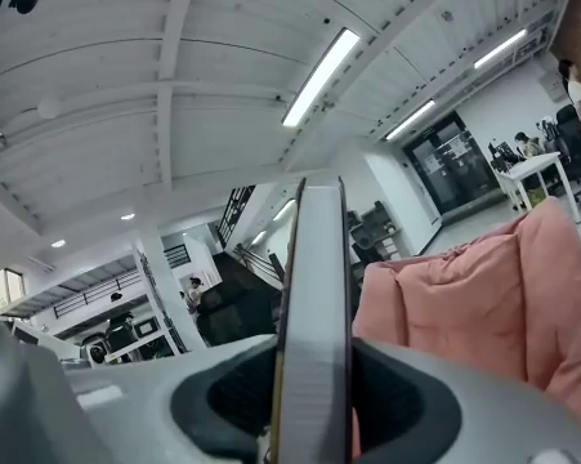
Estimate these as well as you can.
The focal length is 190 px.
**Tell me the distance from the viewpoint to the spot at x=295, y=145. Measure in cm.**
324.3

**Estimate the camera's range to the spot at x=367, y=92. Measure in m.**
2.619

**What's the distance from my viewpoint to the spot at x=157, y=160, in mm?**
2236

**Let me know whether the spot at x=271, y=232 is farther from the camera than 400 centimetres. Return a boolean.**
True

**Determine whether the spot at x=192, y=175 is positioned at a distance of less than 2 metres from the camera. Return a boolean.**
False

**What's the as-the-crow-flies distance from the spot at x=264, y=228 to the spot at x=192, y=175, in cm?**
277.1

